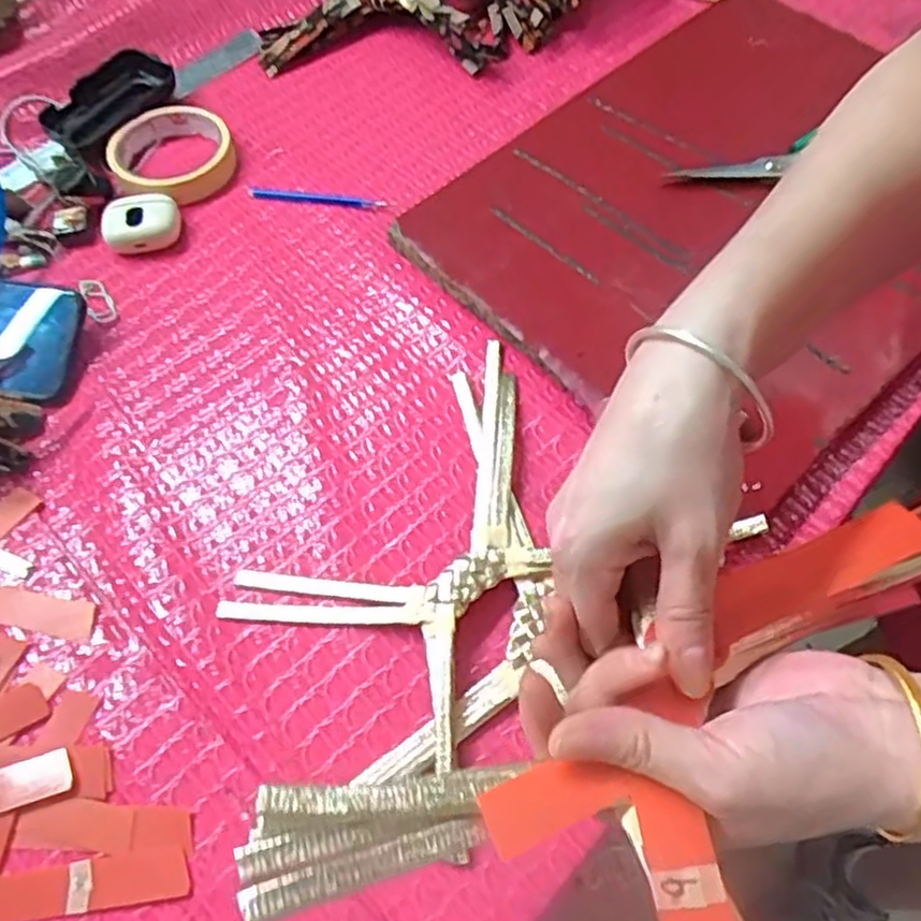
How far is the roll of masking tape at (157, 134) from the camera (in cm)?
56.4
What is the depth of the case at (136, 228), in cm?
52.9
